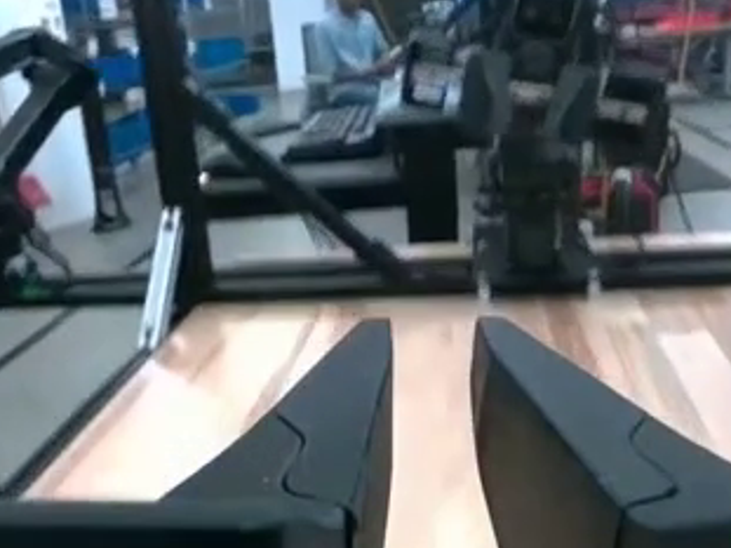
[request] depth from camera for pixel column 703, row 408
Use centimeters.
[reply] roughly 54.3cm
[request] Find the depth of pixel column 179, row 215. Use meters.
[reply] roughly 0.816m
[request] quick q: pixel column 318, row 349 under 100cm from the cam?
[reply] yes
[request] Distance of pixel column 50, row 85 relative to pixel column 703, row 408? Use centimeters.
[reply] roughly 81.5cm
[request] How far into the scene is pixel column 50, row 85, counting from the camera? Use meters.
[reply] roughly 0.933m
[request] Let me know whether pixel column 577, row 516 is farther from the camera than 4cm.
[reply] yes
